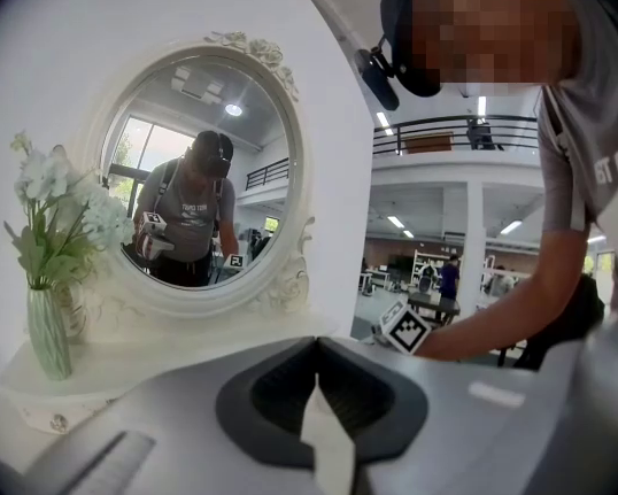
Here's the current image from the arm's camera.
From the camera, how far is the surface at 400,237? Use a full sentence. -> The depth of the surface at 400,237 is 613.8 centimeters.
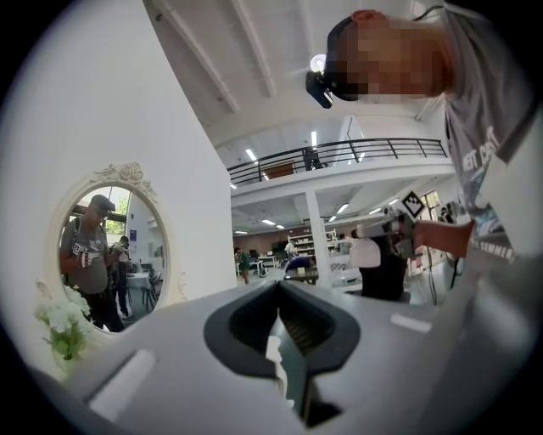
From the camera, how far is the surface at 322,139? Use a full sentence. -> The depth of the surface at 322,139 is 485.5 centimeters.
